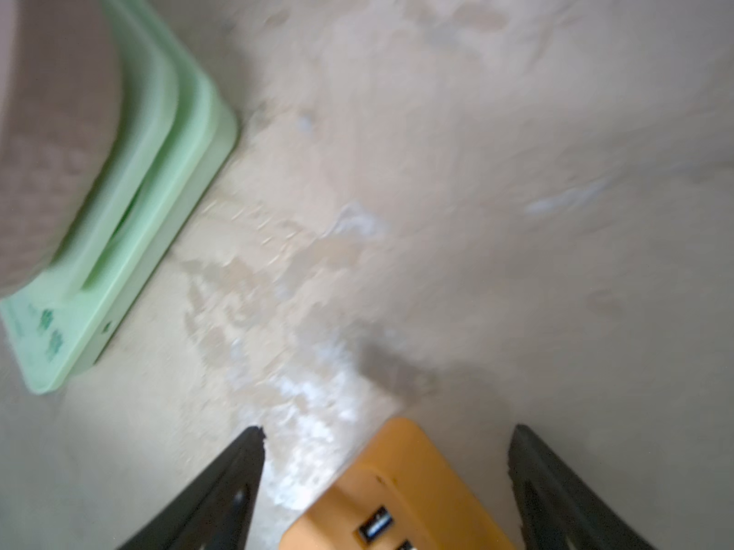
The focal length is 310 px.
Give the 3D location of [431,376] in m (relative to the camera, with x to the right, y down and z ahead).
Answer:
(0.024, 0.034, 0.109)

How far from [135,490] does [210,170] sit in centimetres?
16.5

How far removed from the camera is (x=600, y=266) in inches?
3.50

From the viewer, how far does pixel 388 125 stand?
4.68 inches

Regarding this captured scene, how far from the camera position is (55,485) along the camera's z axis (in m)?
0.209

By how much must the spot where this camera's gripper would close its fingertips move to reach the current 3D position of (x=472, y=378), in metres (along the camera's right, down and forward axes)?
(0.029, -0.017, 0.008)

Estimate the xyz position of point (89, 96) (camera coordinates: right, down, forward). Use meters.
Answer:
(-0.089, -0.054, 0.105)

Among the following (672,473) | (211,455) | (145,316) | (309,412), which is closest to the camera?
(672,473)

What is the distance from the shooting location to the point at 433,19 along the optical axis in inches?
4.43

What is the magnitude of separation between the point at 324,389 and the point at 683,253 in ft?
0.412

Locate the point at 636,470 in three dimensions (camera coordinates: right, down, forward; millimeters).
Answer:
(77, 52, 84)

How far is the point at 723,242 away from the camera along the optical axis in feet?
0.253

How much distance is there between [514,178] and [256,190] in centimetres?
11.0

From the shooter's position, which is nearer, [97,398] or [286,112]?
[286,112]

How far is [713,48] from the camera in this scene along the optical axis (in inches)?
3.12

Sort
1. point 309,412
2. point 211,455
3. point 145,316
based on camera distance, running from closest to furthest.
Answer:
point 309,412 < point 211,455 < point 145,316

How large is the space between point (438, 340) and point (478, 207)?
0.045m

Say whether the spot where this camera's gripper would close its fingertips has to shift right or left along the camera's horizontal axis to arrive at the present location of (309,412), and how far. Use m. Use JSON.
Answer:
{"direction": "left", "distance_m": 0.030}

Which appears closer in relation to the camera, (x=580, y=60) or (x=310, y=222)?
(x=580, y=60)

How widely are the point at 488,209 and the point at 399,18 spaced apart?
0.079m

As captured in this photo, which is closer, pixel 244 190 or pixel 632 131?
pixel 632 131

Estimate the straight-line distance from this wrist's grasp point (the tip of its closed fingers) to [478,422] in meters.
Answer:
0.032

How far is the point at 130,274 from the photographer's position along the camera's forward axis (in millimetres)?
159

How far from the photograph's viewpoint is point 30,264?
12.7 cm

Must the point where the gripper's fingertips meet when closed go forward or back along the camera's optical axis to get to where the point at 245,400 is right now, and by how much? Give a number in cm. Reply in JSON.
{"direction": "forward", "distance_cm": 4.9}

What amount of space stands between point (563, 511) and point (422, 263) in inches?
2.90

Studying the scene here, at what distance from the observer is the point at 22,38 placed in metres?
0.084
